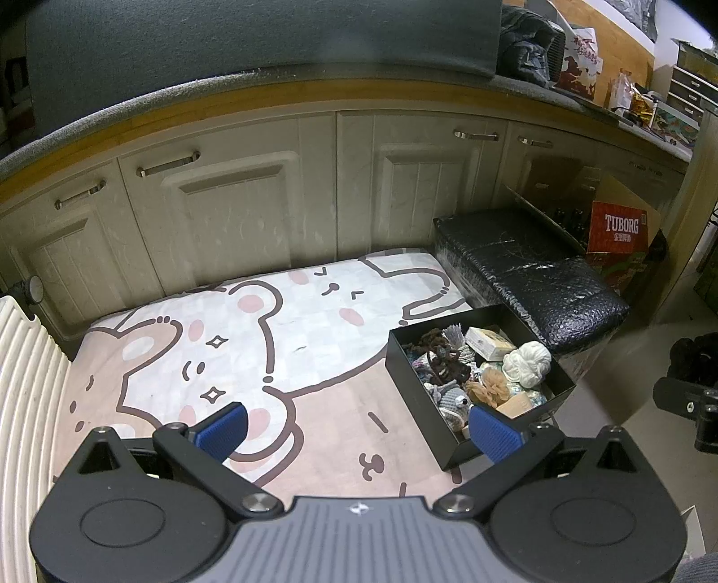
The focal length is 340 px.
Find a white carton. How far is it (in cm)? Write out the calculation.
Pixel: (489, 343)
Edges: (468, 328), (504, 355)
Size in the image = sqrt((504 - 468)**2 + (355 - 328)**2) = 45 px
Actual size ~ 6.2 cm
Distance from the camera = focal length * actual size / size in the image = 340 * 6.2 / 45 = 46.8 cm
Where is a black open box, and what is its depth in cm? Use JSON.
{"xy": [422, 395], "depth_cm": 36.8}
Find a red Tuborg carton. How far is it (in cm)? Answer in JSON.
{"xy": [622, 238], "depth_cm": 54.9}
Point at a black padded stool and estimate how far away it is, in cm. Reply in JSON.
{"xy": [534, 274], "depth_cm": 50.3}
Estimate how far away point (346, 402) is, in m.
0.423
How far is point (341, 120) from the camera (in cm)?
45.2
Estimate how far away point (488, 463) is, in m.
0.360
